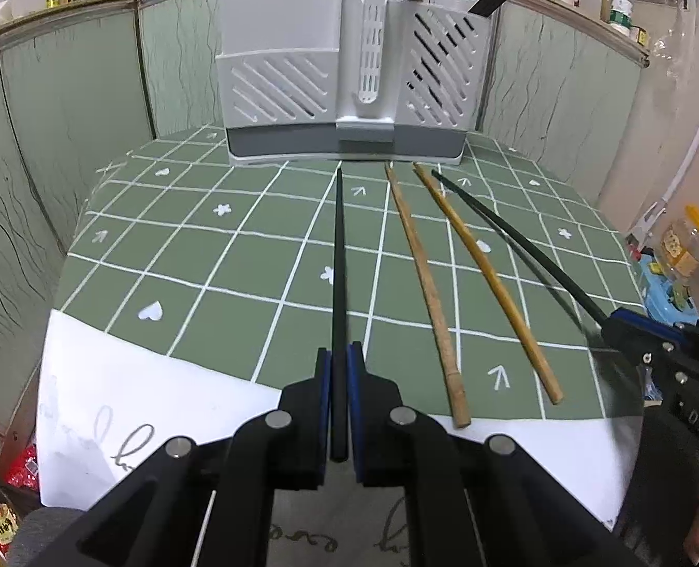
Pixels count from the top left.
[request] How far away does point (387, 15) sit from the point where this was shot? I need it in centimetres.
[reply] 18.8 cm
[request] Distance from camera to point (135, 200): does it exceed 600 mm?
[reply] no
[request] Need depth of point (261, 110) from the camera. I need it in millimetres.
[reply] 242 mm
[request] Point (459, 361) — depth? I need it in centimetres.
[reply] 15.2 cm
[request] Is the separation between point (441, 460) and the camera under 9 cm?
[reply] yes
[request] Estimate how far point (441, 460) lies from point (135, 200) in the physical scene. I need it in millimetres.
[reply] 292 mm
